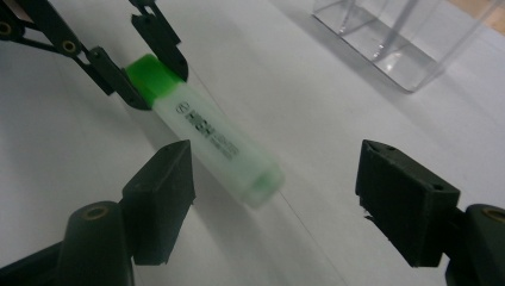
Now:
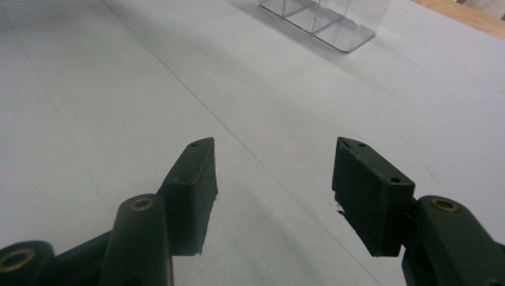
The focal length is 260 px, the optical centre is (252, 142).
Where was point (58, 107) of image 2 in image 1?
[87, 131]
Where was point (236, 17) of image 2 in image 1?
[285, 29]
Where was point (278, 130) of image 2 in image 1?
[327, 188]
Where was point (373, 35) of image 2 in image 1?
[442, 71]
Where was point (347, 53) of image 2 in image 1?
[410, 92]
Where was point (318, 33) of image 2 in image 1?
[378, 62]
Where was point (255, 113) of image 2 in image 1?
[303, 163]
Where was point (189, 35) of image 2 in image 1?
[233, 48]
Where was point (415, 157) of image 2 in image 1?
hidden
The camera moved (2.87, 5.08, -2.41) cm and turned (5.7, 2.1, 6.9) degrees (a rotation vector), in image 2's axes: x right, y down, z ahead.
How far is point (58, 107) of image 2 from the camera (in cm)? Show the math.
In image 1: (87, 131)
Lens distortion: small
Corrected for the turn = (87, 131) rotated by (-5.7, -2.1, -6.9) degrees = (74, 178)
Shift in y = 178 - 107 = 71 px
Pixels from centre = 178 - 142 = 36 px
Depth = (focal length × move down - pixels from centre × move ahead) / shift = (260 × 5.08 - 36 × (-2.41)) / 71 = (1320.8 - (-86.76)) / 71 = 1407.56 / 71 = 19.8 cm
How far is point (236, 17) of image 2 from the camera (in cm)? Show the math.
In image 1: (285, 29)
Lens distortion: small
Corrected for the turn = (285, 29) rotated by (-5.7, -2.1, -6.9) degrees = (263, 56)
Shift in y = 56 - 17 = 39 px
Pixels from centre = 56 - 142 = -86 px
Depth = (focal length × move down - pixels from centre × move ahead) / shift = (260 × 5.08 - (-86) × (-2.41)) / 39 = (1320.8 - 207.26) / 39 = 1113.54 / 39 = 28.6 cm
